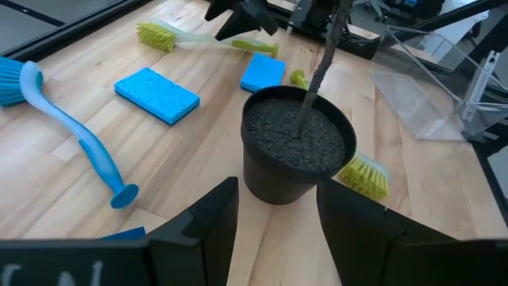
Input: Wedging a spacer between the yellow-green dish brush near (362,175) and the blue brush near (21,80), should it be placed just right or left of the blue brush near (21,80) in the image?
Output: right
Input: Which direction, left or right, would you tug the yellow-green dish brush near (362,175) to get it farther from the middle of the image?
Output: right
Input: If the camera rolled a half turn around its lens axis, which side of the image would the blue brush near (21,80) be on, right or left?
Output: right
